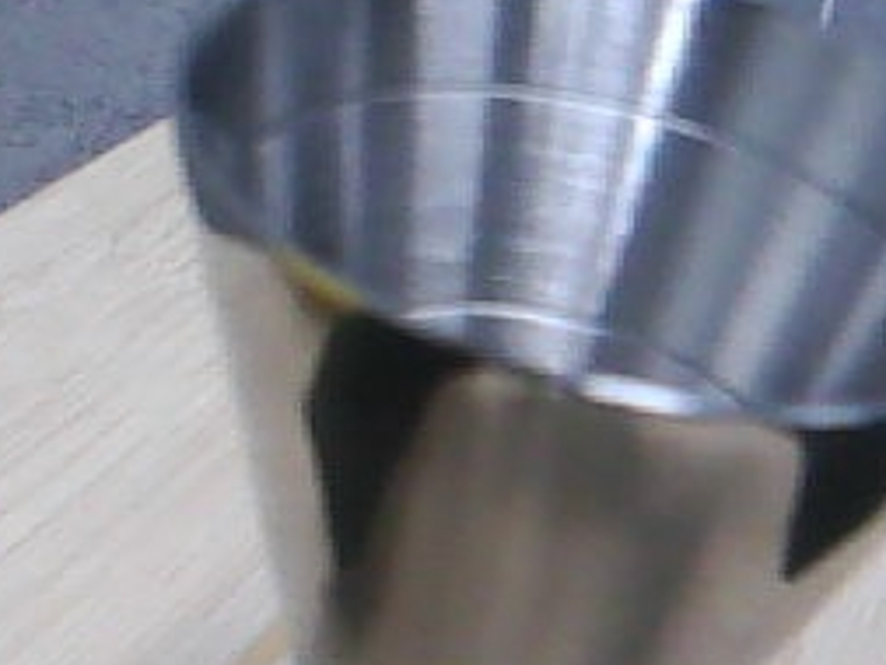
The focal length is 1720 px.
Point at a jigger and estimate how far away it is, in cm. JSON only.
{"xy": [614, 285], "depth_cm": 11.1}
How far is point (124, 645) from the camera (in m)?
0.21
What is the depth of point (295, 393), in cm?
8.4
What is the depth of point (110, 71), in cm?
36.6
